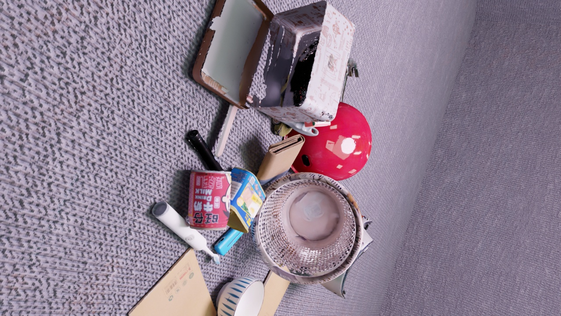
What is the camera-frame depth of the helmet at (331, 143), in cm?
95.4
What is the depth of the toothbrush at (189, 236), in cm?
68.5
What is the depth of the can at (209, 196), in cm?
65.1
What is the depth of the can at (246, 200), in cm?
75.7
